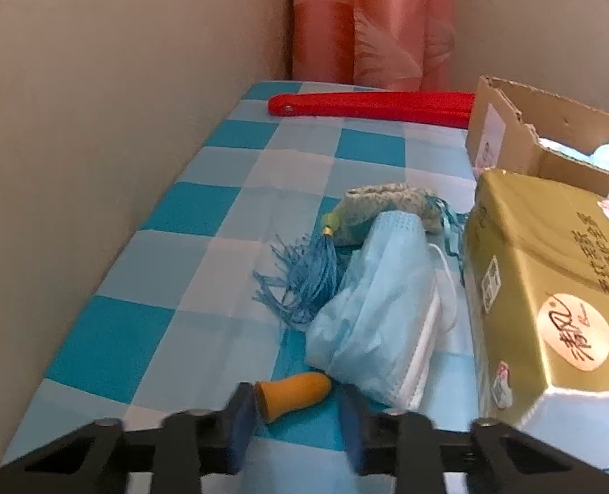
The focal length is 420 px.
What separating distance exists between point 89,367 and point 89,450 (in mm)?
115

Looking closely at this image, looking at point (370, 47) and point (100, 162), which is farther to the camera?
point (370, 47)

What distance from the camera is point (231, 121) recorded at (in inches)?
14.69

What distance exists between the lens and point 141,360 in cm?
17.8

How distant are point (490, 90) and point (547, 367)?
234 mm

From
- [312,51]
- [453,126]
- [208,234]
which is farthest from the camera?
[312,51]

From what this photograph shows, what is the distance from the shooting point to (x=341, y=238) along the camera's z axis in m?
0.208

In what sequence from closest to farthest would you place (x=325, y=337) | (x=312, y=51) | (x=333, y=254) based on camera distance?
(x=325, y=337) → (x=333, y=254) → (x=312, y=51)

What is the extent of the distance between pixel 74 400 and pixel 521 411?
0.178m

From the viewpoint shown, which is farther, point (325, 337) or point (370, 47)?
point (370, 47)

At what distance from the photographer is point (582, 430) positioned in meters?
0.112

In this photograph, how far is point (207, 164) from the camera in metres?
0.311

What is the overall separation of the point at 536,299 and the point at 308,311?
0.103 metres

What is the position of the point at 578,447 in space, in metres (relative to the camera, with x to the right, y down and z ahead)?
(0.101, 0.070, 0.118)

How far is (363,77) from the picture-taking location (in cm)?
52.4

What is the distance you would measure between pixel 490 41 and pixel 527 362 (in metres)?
1.077

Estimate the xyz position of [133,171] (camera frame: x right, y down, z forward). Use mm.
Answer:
(-103, -48, 241)

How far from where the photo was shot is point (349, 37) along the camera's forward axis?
53.7 cm

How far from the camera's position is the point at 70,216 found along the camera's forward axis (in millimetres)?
186

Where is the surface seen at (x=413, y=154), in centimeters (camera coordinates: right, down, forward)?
(8.8, -7.6, 33.3)

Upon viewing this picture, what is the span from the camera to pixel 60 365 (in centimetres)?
17.2

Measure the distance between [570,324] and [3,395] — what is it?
22.3 cm

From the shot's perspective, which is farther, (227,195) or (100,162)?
(227,195)
